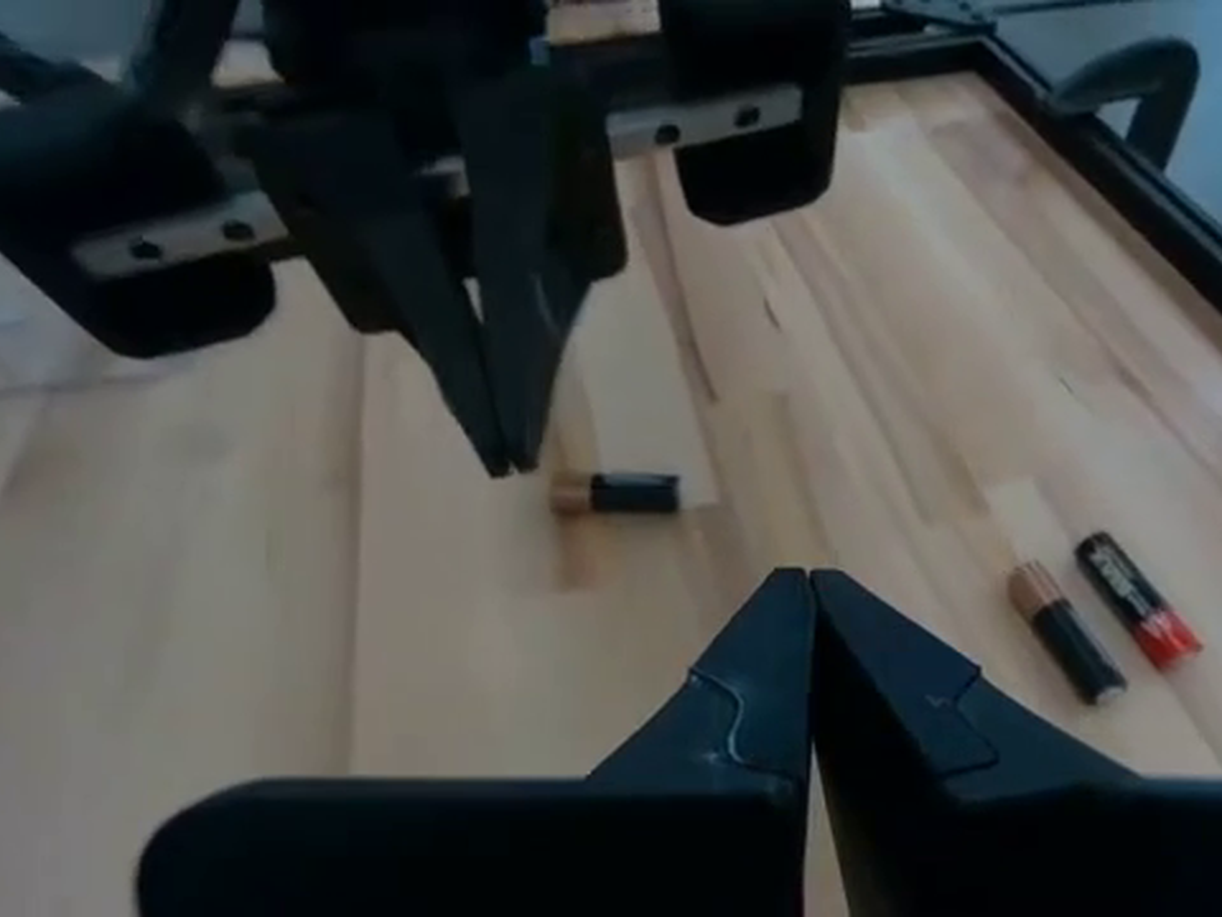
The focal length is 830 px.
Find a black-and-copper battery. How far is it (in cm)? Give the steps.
Pixel: (1045, 607)
Opposite edges: (1016, 568), (1110, 698)
Size in pixels = sqrt((1110 - 1016)^2 + (698 - 568)^2) = 160 px
Actual size: about 4.9 cm
Depth = focal length * actual size / size in pixels = 830 * 4.9 / 160 = 25.4 cm
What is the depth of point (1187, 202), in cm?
40.6
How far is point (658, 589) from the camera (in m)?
0.289
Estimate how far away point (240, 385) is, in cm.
36.0
